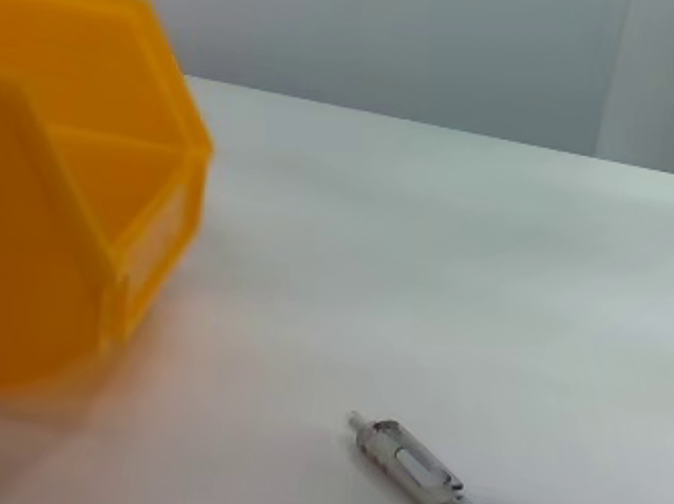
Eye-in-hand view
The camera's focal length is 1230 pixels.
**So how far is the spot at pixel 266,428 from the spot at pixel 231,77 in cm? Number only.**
50.0

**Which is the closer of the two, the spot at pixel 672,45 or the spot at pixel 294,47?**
spot at pixel 294,47

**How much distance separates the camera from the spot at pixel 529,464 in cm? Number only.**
44.7

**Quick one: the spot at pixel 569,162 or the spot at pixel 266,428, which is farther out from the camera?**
spot at pixel 569,162

